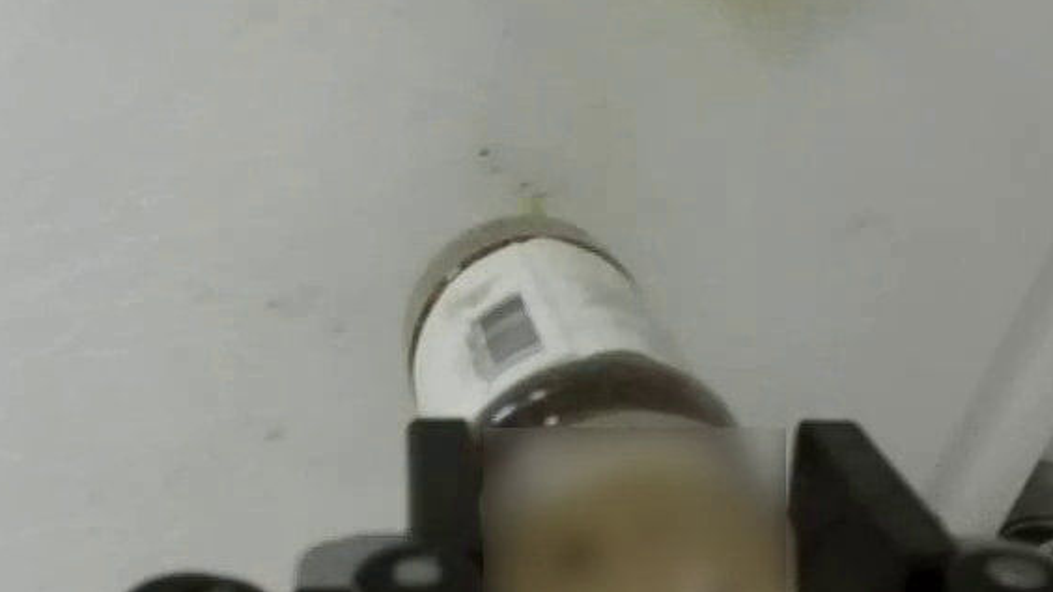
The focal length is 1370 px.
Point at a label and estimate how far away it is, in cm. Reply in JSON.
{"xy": [538, 309], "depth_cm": 19.8}
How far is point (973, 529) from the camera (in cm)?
31.2
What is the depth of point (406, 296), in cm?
28.7
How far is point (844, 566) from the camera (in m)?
0.149
